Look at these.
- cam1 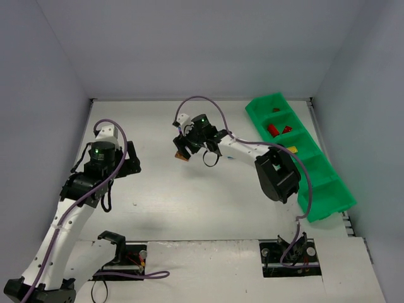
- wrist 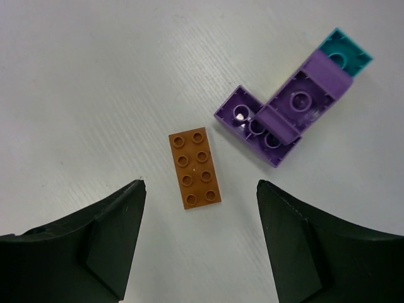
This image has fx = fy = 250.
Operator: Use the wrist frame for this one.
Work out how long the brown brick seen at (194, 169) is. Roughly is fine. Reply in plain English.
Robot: Probably 62 mm.
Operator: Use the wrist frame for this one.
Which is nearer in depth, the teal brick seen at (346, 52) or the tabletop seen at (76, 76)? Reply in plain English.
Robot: Pretty sure it's the teal brick.
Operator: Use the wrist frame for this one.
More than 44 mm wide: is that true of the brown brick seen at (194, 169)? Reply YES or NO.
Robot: NO
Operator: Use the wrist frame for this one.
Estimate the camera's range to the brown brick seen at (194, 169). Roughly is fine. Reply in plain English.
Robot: That's 204 mm.
